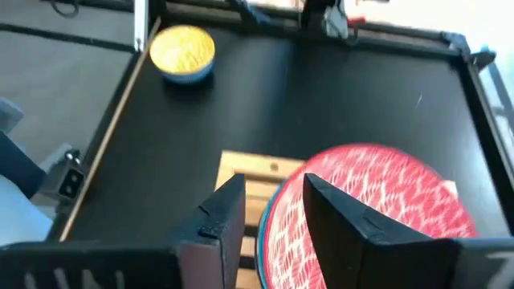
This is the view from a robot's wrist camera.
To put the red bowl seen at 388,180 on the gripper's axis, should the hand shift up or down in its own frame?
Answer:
down
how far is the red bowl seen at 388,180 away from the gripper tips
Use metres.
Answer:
around 0.089 metres
